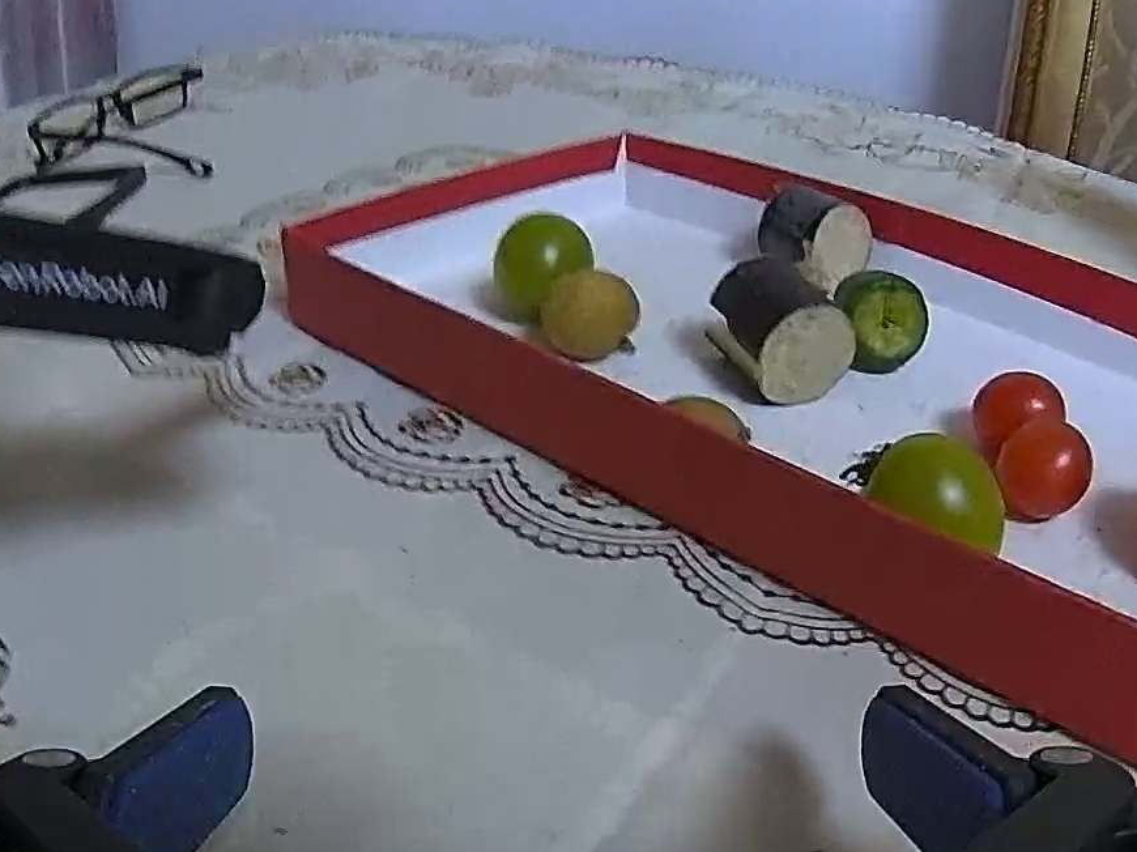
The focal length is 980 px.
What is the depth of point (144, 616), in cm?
20.4
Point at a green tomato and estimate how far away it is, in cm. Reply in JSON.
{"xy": [939, 493], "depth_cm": 19.9}
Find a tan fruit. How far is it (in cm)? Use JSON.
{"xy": [590, 314], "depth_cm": 29.1}
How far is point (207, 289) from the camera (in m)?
0.158
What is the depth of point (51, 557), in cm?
21.8
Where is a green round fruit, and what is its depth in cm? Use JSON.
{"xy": [543, 262], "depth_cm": 31.1}
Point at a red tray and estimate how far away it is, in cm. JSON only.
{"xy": [1001, 625], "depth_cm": 17.7}
